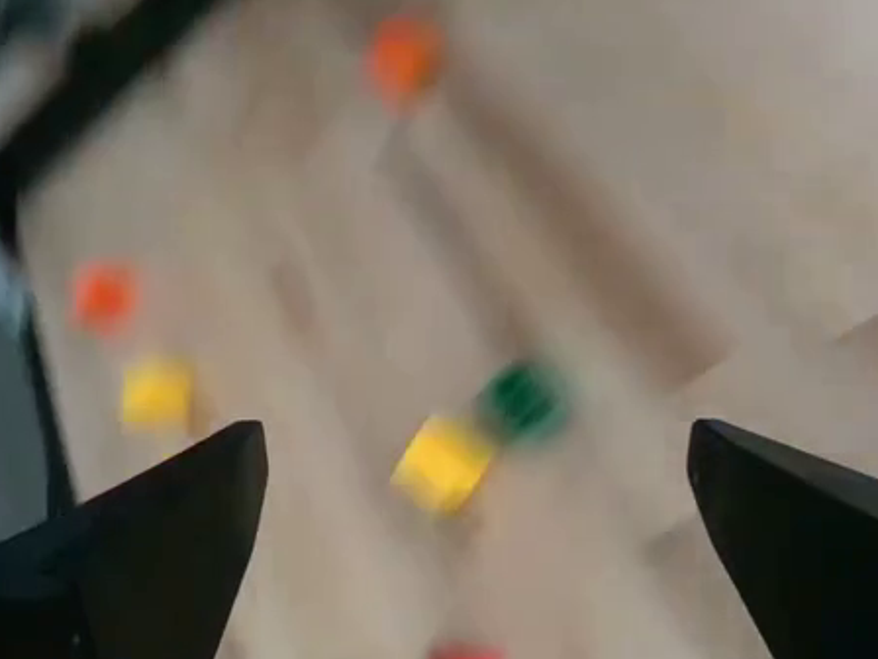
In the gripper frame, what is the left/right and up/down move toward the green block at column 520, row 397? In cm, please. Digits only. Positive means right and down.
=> [3.5, 8.1]
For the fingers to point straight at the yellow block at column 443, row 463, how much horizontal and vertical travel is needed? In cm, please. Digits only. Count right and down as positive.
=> [-0.2, 10.7]
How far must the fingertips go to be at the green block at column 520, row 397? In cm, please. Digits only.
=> 20.5
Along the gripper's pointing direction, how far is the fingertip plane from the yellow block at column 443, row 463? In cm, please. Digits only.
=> 16.7
